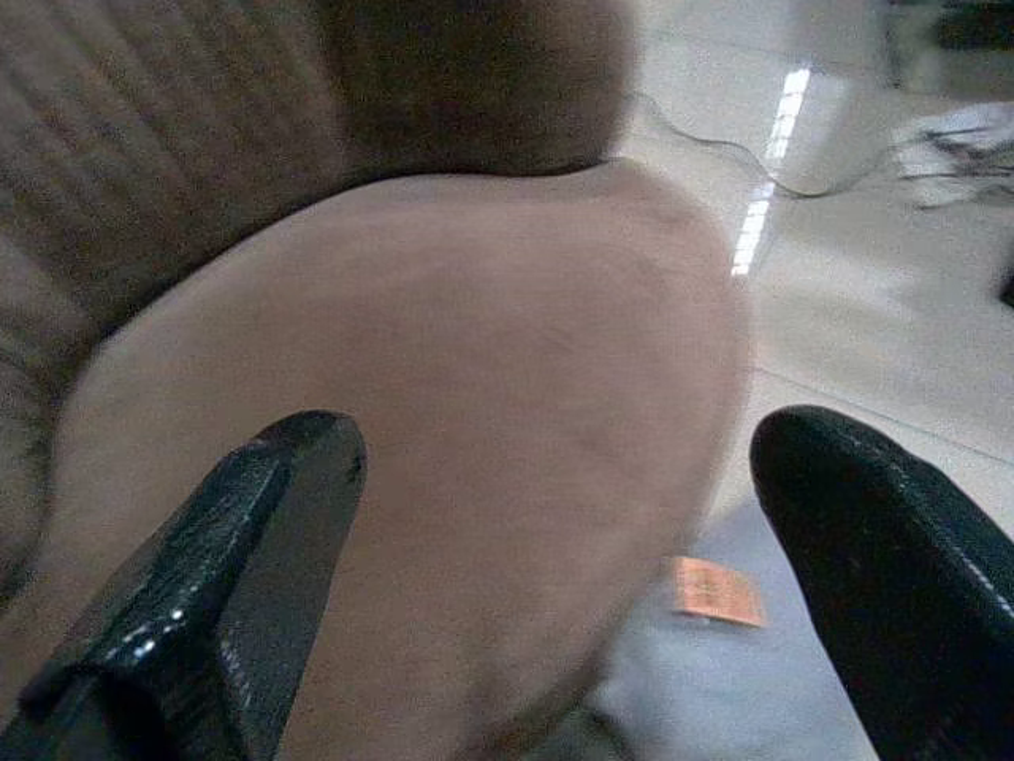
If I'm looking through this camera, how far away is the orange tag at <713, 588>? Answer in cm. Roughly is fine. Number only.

41

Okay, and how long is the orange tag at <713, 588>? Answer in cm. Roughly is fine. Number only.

6

